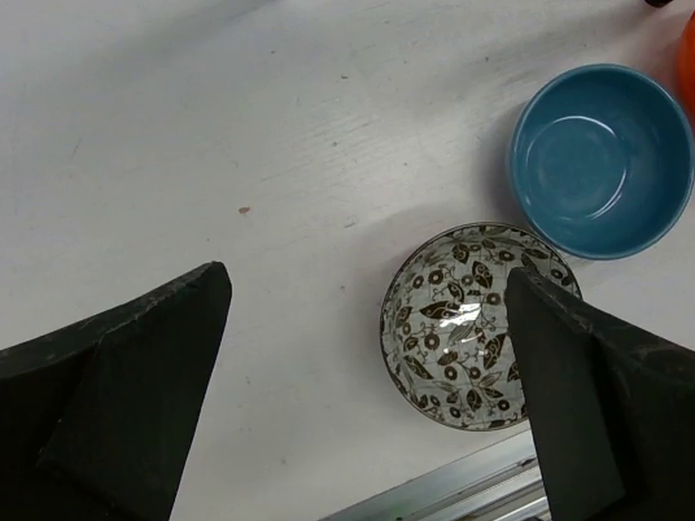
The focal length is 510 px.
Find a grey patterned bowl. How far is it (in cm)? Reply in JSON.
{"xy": [446, 342], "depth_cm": 32.9}
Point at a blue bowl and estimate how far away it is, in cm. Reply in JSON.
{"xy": [602, 154], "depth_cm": 34.1}
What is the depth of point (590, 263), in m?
0.348
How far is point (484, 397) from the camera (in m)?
0.305
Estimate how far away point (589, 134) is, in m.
0.339
